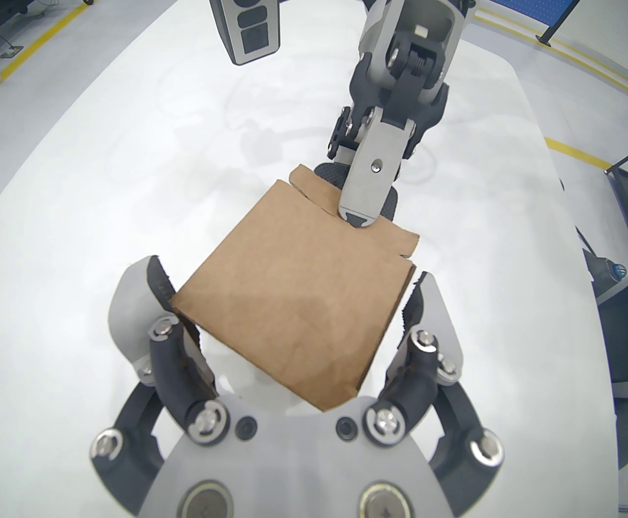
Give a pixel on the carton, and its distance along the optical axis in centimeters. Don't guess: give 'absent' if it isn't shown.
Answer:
(294,298), 9.5 cm
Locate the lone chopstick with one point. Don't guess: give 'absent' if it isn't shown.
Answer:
absent
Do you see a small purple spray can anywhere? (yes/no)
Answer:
No.
